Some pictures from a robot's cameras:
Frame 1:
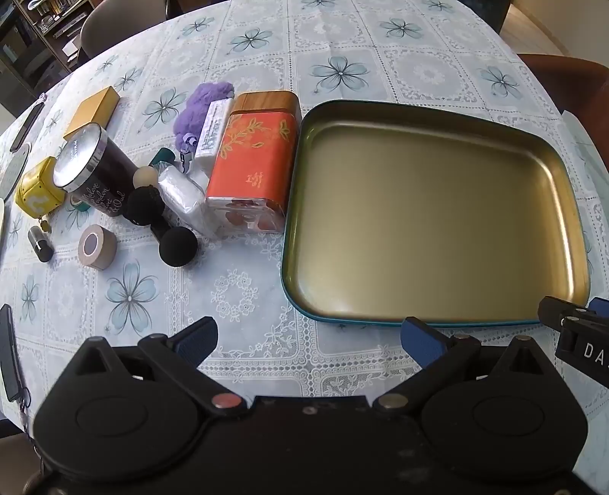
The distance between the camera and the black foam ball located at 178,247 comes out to 236 mm.
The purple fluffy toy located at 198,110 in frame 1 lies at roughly 269 mm from the camera.
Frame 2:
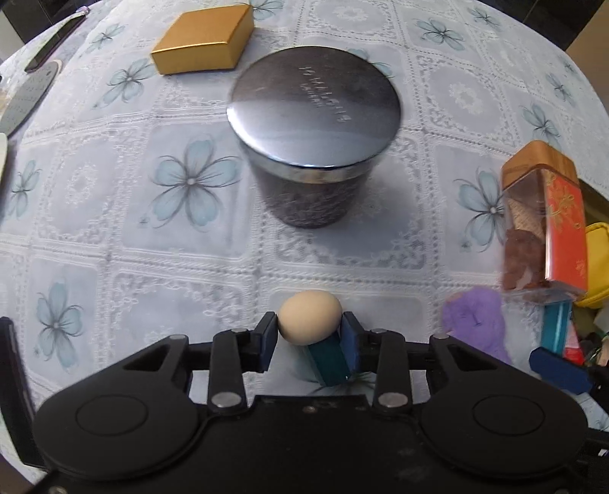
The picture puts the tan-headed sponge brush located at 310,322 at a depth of 139 mm.
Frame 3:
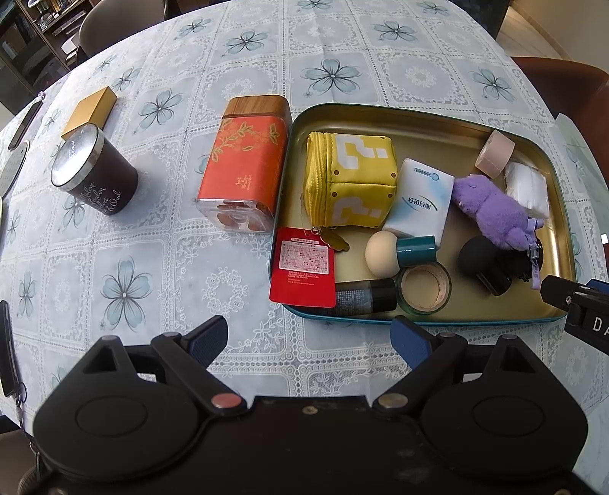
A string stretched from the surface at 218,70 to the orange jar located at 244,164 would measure 257 mm.
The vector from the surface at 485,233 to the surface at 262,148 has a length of 204 mm.
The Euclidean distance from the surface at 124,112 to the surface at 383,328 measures 483 mm.
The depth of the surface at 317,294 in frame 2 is 148 mm.
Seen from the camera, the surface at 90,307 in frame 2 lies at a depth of 177 mm.
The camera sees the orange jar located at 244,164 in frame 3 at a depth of 218 mm.
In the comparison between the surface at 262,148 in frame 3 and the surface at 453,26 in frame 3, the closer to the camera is the surface at 262,148 in frame 3.
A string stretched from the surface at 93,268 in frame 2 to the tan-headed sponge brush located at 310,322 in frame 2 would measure 185 mm.
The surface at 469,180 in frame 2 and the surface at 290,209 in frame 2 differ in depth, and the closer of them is the surface at 290,209 in frame 2.
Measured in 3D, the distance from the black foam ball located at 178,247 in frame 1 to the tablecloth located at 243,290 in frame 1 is 72 mm.
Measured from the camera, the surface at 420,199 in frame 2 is 209 mm away.
